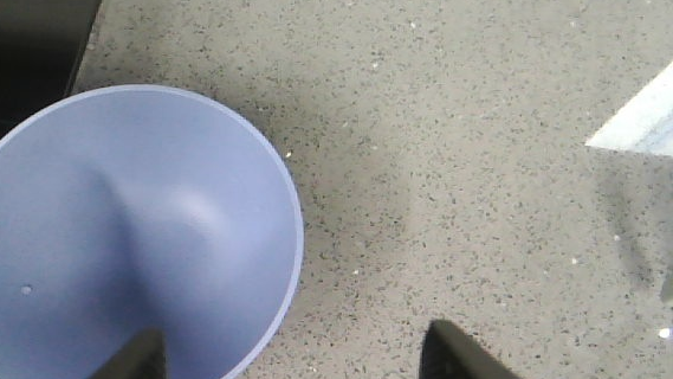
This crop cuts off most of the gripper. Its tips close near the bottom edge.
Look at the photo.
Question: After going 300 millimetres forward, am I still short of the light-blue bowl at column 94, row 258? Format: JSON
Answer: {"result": false}

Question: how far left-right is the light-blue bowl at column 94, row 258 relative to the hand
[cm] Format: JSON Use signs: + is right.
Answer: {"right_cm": -10.6}

